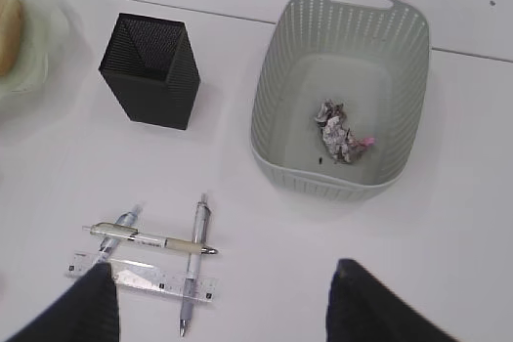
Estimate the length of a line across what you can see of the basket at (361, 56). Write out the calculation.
Physical size: about 16.0 cm
Opposite edges: (261, 73), (422, 110)
Size in the image = sqrt((422 - 261)^2 + (110 - 73)^2) = 165 px
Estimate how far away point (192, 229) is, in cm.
52.4
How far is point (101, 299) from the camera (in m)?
0.10
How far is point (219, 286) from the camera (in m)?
0.50
